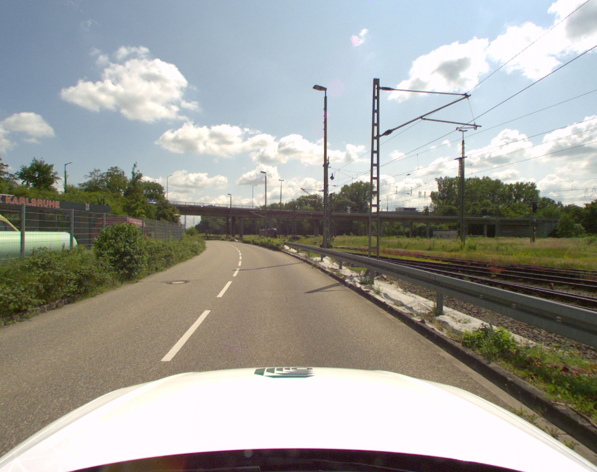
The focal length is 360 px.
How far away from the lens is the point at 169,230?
2512cm

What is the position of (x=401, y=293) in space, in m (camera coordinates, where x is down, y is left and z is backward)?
(1.43, -2.58, -9.21)

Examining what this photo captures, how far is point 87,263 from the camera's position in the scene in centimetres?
914

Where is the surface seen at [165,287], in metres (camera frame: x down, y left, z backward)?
(1.49, 3.94, -10.28)

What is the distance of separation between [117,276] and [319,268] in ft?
26.2

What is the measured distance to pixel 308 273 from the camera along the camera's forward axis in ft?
45.0

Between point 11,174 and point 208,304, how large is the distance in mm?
89523

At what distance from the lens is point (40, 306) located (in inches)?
281

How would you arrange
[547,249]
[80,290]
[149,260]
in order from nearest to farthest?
[80,290] < [149,260] < [547,249]

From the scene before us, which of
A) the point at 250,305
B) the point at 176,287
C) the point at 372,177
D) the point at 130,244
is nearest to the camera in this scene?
the point at 250,305

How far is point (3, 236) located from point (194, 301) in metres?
7.33

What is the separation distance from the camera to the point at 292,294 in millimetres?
8905

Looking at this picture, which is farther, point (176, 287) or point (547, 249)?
point (547, 249)

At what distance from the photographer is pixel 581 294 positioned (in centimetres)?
1084

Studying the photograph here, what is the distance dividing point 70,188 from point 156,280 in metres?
58.8

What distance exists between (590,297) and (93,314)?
12.0 meters

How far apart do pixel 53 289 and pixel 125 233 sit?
13.9ft

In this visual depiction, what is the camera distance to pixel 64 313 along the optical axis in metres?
6.90

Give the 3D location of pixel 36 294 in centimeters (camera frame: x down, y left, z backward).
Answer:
(120, 542, -704)

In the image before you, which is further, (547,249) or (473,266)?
(547,249)

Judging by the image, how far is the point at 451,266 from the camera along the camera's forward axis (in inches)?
793

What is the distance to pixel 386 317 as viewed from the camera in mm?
6647

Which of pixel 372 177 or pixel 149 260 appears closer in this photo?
pixel 372 177
